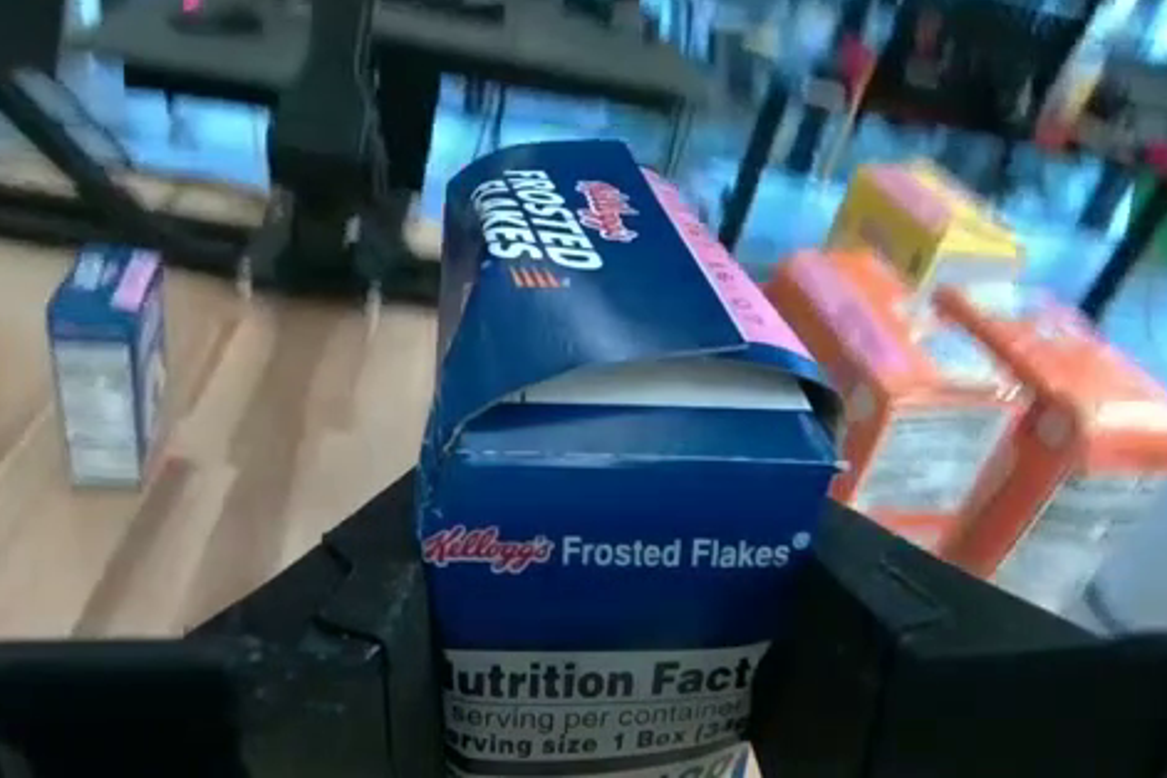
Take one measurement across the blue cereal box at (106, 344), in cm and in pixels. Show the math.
Actual span ≈ 13.8 cm
Edges: (106, 246), (106, 486)
Span in pixels = 486 - 246 = 240 px
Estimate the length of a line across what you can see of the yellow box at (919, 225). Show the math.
Actual span ≈ 7.6 cm
Edges: (850, 187), (1012, 277)
Span in pixels = √((1012 - 850)² + (277 - 187)²) = 185 px
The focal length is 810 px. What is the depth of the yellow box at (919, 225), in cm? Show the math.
Depth = focal length × actual span / span in pixels = 810 × 7.6 / 185 = 33.3 cm
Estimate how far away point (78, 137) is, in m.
0.64
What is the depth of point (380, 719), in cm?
5.9
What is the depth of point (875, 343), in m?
0.21
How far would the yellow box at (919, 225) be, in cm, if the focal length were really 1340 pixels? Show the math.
Depth = focal length × actual span / span in pixels = 1340 × 7.6 / 185 = 55.0 cm
